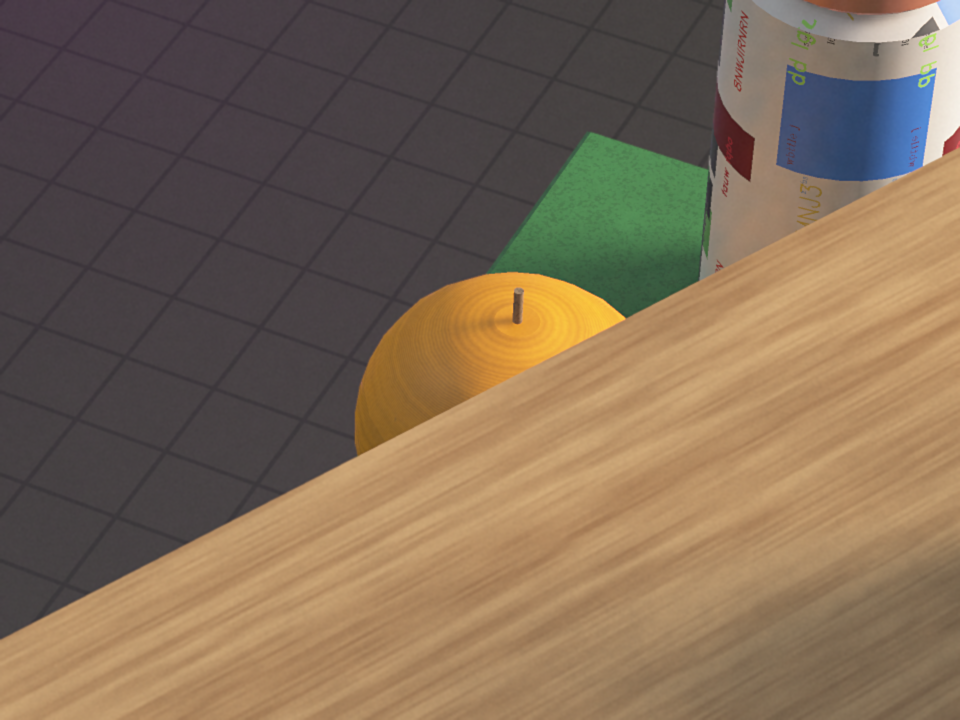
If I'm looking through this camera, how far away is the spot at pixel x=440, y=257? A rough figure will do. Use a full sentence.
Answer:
The distance between the lens and the spot at pixel x=440, y=257 is 2.1m.
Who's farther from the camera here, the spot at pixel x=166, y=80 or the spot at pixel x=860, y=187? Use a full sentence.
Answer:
Comparing the spot at pixel x=166, y=80 with the spot at pixel x=860, y=187, the object at greater depth is the spot at pixel x=166, y=80.
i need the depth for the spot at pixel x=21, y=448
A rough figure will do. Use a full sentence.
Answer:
The spot at pixel x=21, y=448 sits 2.0m from the camera.
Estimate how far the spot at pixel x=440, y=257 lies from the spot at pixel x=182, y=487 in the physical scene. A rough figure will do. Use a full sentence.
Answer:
The real-world distance between the spot at pixel x=182, y=487 and the spot at pixel x=440, y=257 is approximately 0.2m.
